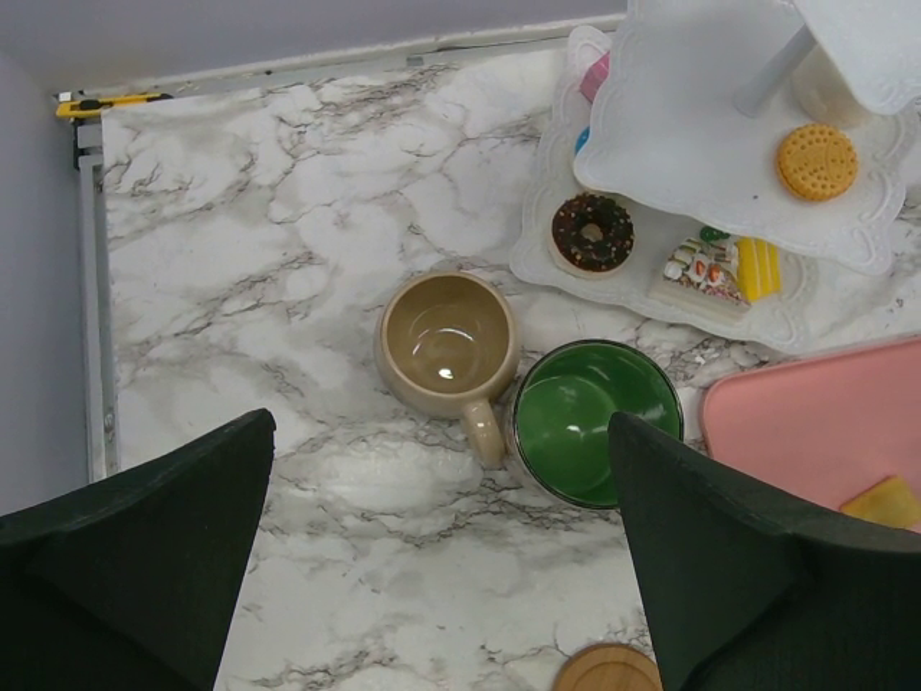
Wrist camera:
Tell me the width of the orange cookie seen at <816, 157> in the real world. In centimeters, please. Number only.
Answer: 4.8
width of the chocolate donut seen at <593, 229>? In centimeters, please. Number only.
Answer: 6.4
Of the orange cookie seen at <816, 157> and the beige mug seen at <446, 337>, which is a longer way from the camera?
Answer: beige mug
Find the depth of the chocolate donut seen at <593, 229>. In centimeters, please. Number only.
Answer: 45.3
